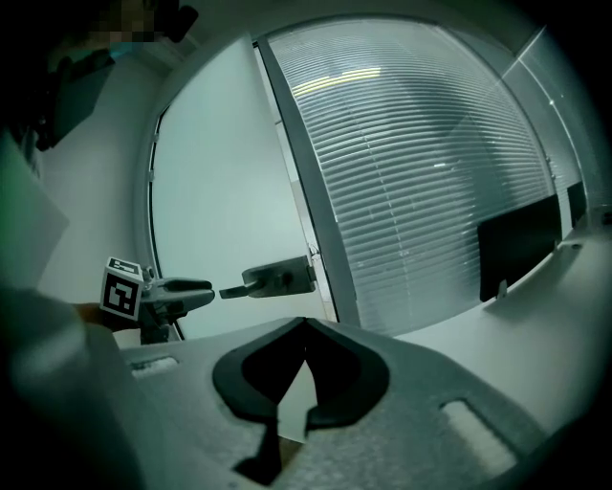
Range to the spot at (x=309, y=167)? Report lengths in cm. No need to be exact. 37 centimeters or so.
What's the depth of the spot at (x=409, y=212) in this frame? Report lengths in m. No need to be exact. 0.33 meters, roughly.
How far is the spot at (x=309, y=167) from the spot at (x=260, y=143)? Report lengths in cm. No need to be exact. That's roughly 20 centimeters.
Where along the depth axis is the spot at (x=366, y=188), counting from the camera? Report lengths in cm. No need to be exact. 35 centimeters.
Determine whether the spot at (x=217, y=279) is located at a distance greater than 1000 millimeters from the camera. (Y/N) N
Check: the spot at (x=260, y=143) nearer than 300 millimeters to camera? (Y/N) N
